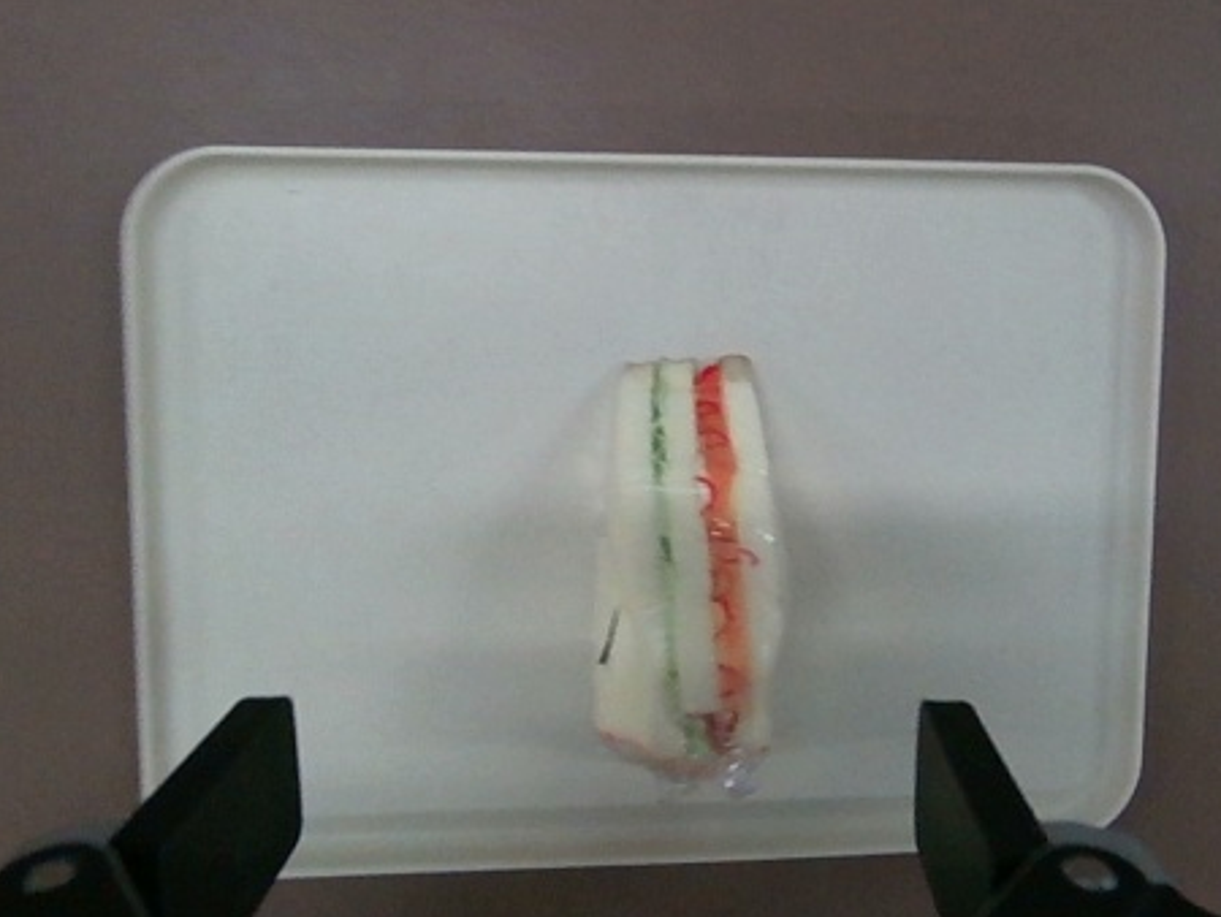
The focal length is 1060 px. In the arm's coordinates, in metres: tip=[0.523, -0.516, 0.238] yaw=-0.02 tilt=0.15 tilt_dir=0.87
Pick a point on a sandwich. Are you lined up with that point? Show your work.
Sandwich: at (690, 568)
Where the gripper would land: (602, 499)
Error right in the image ≈ 0.027 m
Error up in the image ≈ -0.016 m
Image right, in the arm's axes = (cos(yaw), sin(yaw)) = (cos(-0.02), sin(-0.02)) = (1.000, -0.020)
Image up, in the arm's axes = (-sin(yaw), cos(yaw)) = (0.020, 1.000)
Move = error right × image right + error up × image up = 0.027 × (1.000, -0.020) + (-0.016) × (0.020, 1.000) = (0.027, -0.017) m
New position = tip + move = (0.523, -0.516) + (0.027, -0.017) = (0.550, -0.533) m
Distance to move = √(0.027² + (-0.017)²) = 0.032 m
Lined up (within 0.02 m)? 0.032 ≥ 0.02, so no
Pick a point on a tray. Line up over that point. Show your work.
Tray: at (364, 476)
Where the gripper would land: (602, 499)
Error right in the image ≈ -0.086 m
Error up in the image ≈ 0.006 m
Image right, in the arm's axes = (cos(yaw), sin(yaw)) = (cos(-0.02), sin(-0.02)) = (1.000, -0.020)
Image up, in the arm's axes = (-sin(yaw), cos(yaw)) = (0.020, 1.000)
Move = error right × image right + error up × image up = -0.086 × (1.000, -0.020) + 0.006 × (0.020, 1.000) = (-0.086, 0.008) m
New position = tip + move = (0.523, -0.516) + (-0.086, 0.008) = (0.437, -0.508) m
Distance to move = √((-0.086)² + 0.008²) = 0.086 m
Lined up already (within 0.02 m)? 0.086 ≥ 0.02, so no
